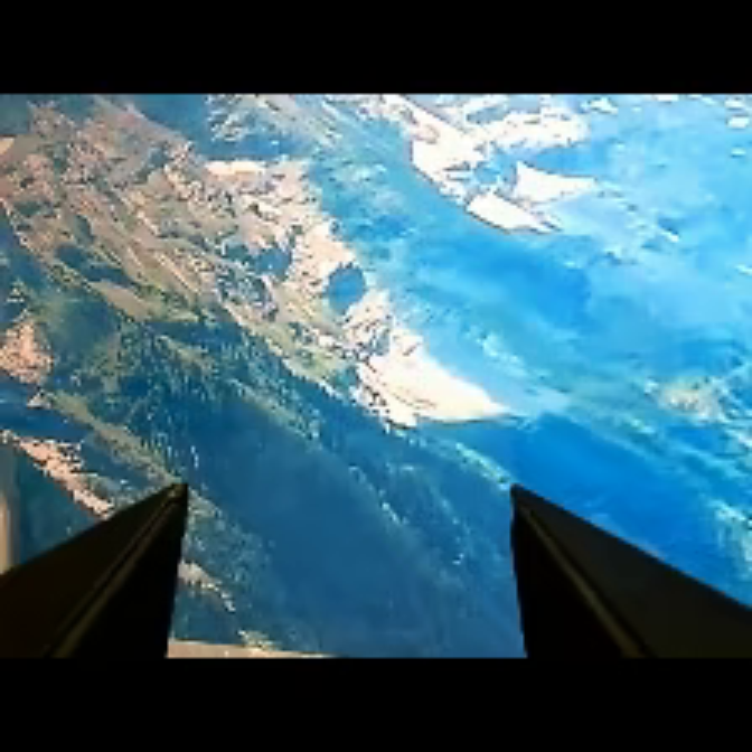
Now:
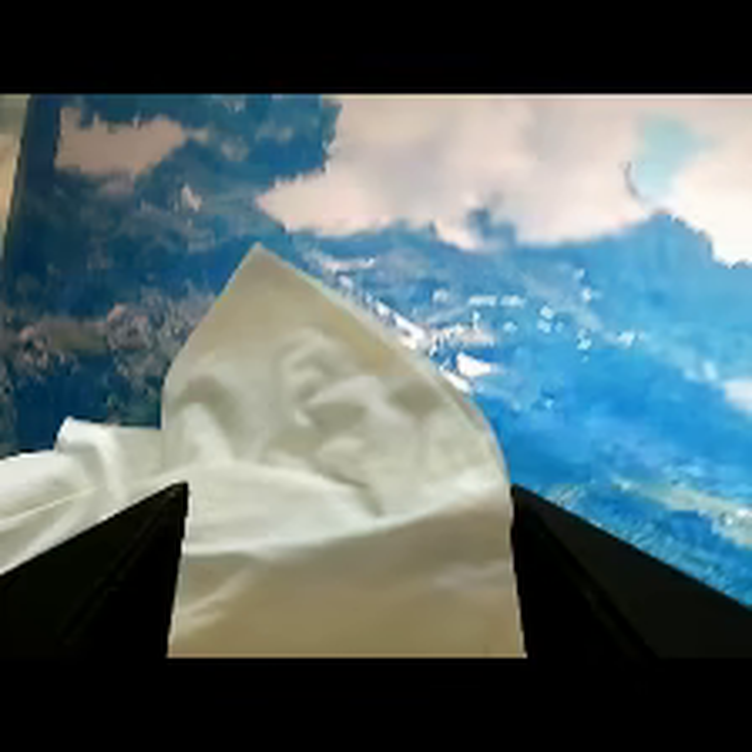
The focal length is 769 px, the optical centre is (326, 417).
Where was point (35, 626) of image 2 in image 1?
on the gripper
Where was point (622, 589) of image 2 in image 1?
on the gripper
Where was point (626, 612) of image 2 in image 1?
on the gripper
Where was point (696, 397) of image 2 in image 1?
out of view
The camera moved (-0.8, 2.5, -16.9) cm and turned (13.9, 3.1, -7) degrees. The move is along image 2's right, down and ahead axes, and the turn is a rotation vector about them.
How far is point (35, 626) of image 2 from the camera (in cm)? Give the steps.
Same point in image 1: it moves with the camera, so can't triangulate
Depth by eye ≈ 10.4 cm
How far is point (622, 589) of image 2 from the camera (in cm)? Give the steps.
Same point in image 1: it moves with the camera, so can't triangulate
Depth by eye ≈ 11.6 cm
